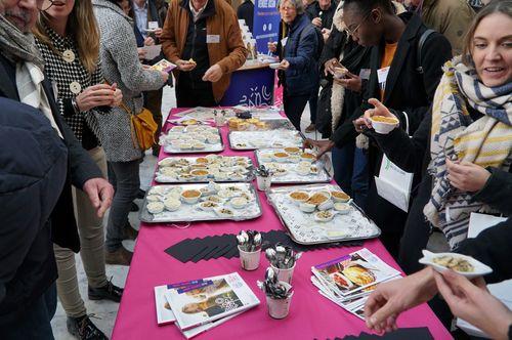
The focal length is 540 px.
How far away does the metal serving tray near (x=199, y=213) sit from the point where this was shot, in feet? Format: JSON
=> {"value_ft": 7.6}
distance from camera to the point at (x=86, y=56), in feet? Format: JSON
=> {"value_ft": 8.0}
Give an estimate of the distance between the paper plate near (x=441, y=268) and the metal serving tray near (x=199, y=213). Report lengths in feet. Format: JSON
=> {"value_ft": 3.8}
